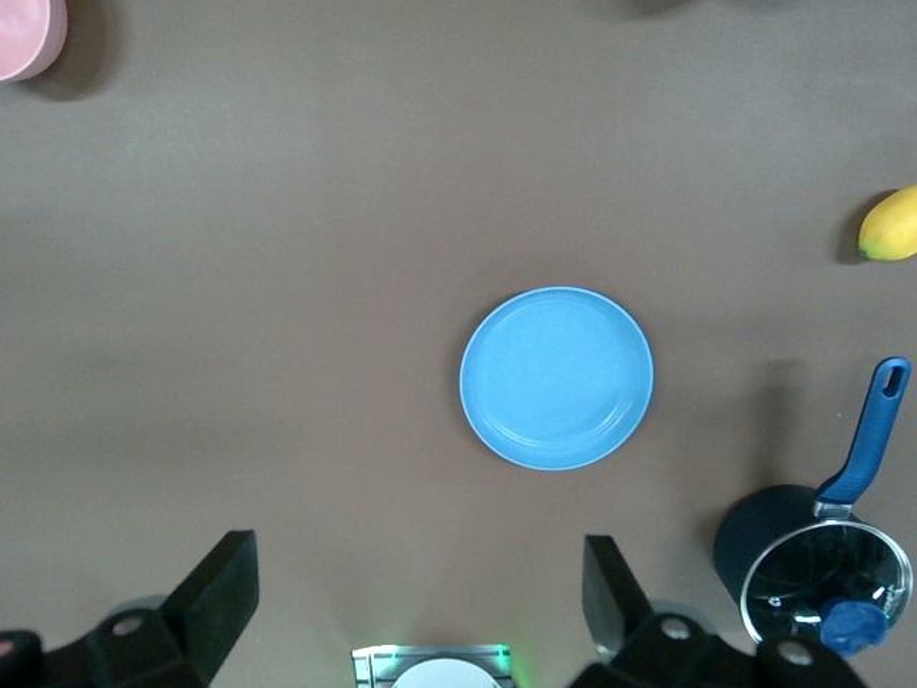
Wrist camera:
Question: How far ahead along the tool axis is the blue plate at (555, 379) from the TCP in mm?
Answer: 422mm

Question: Lateral offset, tool tip to the blue plate at (555, 379) in mm?
Answer: Right 113mm

